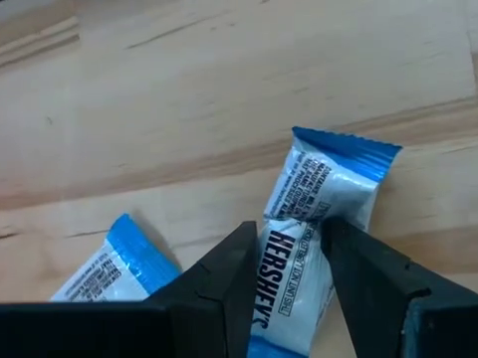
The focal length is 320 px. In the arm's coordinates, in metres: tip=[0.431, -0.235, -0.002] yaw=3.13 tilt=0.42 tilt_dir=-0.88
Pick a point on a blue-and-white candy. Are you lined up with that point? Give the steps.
Blue-and-white candy: pixel (314, 224)
Spot straight below the gripper: (299, 234)
Gap right in the image ~ 0.007 m
Gap up in the image ~ 0.005 m
Image right, in the arm's axes = (cos(yaw), sin(yaw)) = (cos(3.13), sin(3.13)) = (-1.000, 0.012)
Image up, in the arm's axes = (-sin(yaw), cos(yaw)) = (-0.012, -1.000)
Move = gap right * image right + gap up * image up = 0.007 * (-1.000, 0.012) + 0.005 * (-0.012, -1.000) = (-0.007, -0.005) m
Goal = tip + move = (0.431, -0.235) + (-0.007, -0.005) = (0.424, -0.240) m
Distance to move = sqrt((-0.007)**2 + (-0.005)**2) = 0.009 m
Lined up (within 0.02 m)? 0.009 < 0.02, so yes
